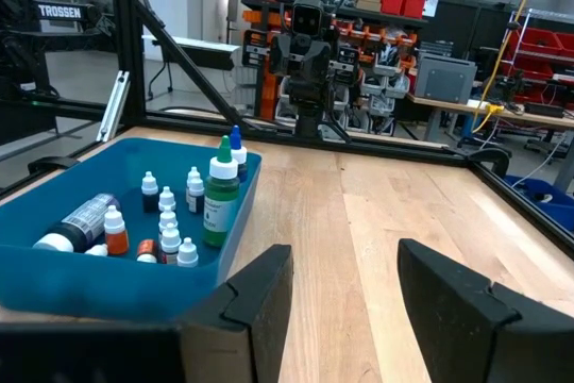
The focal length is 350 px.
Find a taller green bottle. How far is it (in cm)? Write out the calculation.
Position in the image: (222, 182)
Opposite edges: (218, 246), (225, 136)
Span in pixels = √((225 − 218)² + (246 − 136)²) = 110 px
Real span ≈ 11.7 cm
Distance from the camera = focal length × real span ÷ span in pixels = 350 × 11.7 ÷ 110 = 37.2 cm
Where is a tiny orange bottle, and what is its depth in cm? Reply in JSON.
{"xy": [114, 223], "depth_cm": 31.2}
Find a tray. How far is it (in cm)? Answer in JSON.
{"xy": [43, 281], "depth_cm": 23.2}
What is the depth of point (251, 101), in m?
2.756
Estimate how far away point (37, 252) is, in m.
0.222
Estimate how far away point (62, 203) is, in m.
0.336
